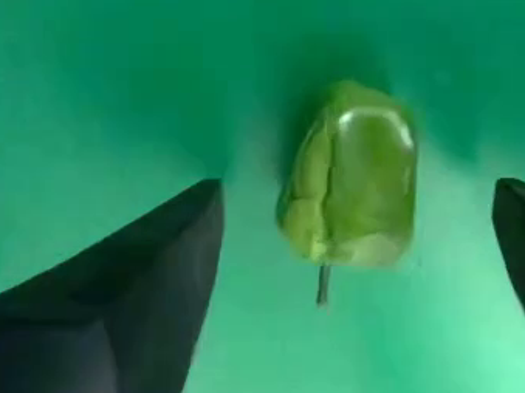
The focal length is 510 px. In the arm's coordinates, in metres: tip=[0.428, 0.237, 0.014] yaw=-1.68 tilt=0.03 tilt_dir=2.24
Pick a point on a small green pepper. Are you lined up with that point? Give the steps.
Small green pepper: pixel (350, 189)
Spot straight below the gripper: (374, 209)
Error right in the image ≈ -0.006 m
Error up in the image ≈ 0.009 m
Image right, in the arm's axes = (cos(yaw), sin(yaw)) = (cos(-1.68), sin(-1.68)) = (-0.109, -0.994)
Image up, in the arm's axes = (-sin(yaw), cos(yaw)) = (0.994, -0.109)
Move = error right * image right + error up * image up = -0.006 * (-0.109, -0.994) + 0.009 * (0.994, -0.109) = (0.010, 0.005) m
New position = tip + move = (0.428, 0.237) + (0.010, 0.005) = (0.438, 0.242) m
Length of the move = sqrt(0.010^2 + 0.005^2) = 0.011 m
Lined up (within 0.02 m)? 0.011 < 0.02, so yes
